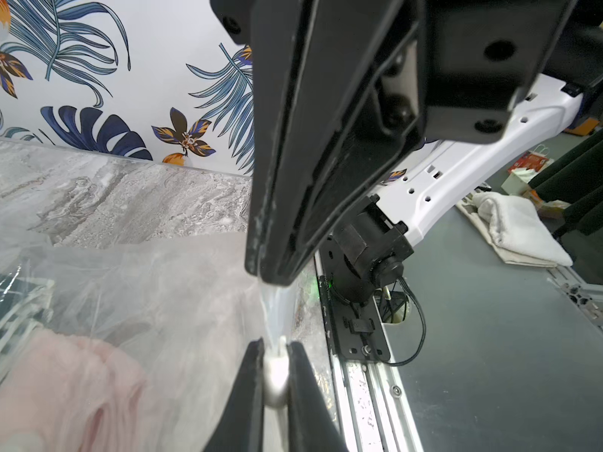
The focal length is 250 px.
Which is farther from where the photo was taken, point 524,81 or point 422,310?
point 422,310

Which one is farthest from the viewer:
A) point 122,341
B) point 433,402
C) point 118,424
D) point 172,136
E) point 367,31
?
point 172,136

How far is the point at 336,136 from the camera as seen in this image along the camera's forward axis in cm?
6.8

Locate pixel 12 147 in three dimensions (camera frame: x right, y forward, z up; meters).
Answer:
(-0.538, 0.415, 0.137)

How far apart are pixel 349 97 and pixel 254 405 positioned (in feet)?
0.250

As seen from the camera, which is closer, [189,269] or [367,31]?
[367,31]

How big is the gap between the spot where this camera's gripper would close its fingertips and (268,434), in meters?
0.202

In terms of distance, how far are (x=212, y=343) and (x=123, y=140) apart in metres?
0.482

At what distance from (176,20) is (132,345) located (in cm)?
47.1

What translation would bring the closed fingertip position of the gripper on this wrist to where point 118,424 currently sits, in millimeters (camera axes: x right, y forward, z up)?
(-167, 137, -132)

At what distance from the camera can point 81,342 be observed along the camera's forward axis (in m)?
0.263

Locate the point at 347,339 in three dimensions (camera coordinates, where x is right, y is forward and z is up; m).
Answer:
(0.059, 0.350, -0.141)

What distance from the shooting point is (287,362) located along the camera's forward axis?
8.3 cm

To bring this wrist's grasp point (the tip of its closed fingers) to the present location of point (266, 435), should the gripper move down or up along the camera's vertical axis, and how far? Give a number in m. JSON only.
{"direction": "down", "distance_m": 0.137}

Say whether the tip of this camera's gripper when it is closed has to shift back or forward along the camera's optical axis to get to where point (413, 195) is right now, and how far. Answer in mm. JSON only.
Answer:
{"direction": "forward", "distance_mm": 189}

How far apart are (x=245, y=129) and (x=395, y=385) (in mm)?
495

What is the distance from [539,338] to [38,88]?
100.1 centimetres

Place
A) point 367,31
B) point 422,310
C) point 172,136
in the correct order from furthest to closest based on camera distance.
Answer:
1. point 172,136
2. point 422,310
3. point 367,31

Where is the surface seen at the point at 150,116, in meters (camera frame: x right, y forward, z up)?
(-0.320, 0.499, 0.218)

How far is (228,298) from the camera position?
0.350 m

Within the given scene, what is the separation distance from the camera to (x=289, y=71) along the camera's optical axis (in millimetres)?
62

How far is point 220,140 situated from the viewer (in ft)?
1.798

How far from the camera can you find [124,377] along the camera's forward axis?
0.844 feet

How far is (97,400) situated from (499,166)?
0.457 m

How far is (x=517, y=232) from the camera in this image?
24.22 inches

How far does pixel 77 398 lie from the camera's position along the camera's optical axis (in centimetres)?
23.5

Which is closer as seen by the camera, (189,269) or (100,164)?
(189,269)
